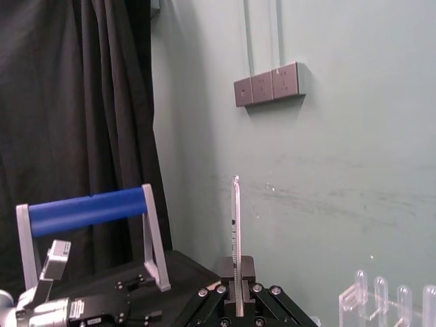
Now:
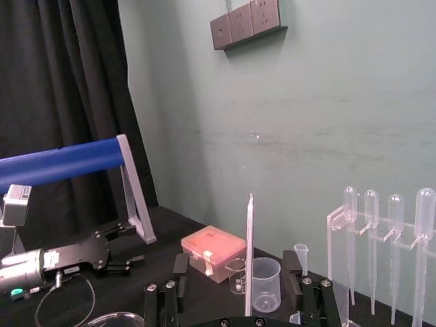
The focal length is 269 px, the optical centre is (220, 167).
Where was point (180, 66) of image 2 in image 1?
[203, 116]
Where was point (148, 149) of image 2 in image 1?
[166, 188]
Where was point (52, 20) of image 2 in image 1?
[93, 73]
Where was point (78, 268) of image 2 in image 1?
[99, 319]
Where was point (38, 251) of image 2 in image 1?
[66, 300]
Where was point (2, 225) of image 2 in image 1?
[42, 278]
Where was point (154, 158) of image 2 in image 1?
[170, 197]
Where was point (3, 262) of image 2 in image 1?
[35, 310]
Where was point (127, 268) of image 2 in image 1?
[146, 323]
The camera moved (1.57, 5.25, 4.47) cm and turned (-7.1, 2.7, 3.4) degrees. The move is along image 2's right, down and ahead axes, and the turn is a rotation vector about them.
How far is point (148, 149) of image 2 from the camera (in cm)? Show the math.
Same point in image 1: (166, 188)
Lens distortion: small
Corrected for the turn = (166, 188) rotated by (7.1, -2.7, -3.4) degrees = (153, 158)
Shift in y = 158 - 149 = 9 px, too small to triangulate
Depth by eye: about 153.7 cm
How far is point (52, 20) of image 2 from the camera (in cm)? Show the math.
Same point in image 1: (93, 73)
Lens distortion: small
Corrected for the turn = (93, 73) rotated by (7.1, -2.7, -3.4) degrees = (63, 40)
Shift in y = 40 - 20 = 20 px
Pixels from centre = 40 - 167 = -127 px
Depth = (focal length * move down - pixels from centre * move ahead) / shift = (269 * 5.25 - (-127) * 4.47) / 20 = (1412.25 - (-567.69)) / 20 = 1979.94 / 20 = 99.0 cm
